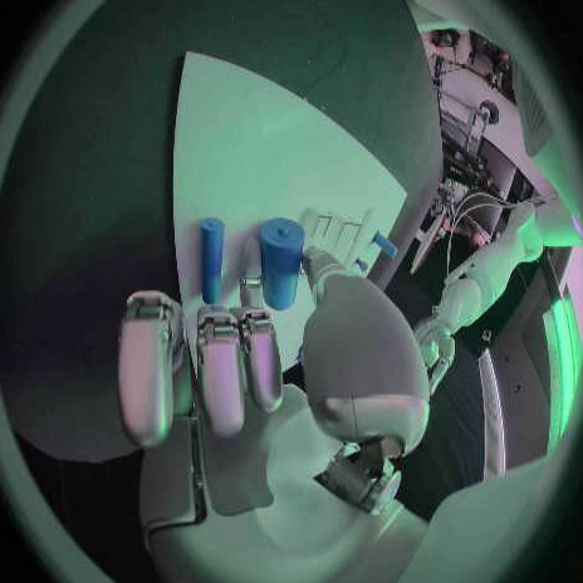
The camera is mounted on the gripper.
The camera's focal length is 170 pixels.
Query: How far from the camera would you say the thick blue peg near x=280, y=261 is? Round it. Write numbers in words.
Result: Five inches
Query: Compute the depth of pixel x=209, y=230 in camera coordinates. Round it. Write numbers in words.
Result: Three inches
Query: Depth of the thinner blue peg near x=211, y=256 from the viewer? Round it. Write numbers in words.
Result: Four inches
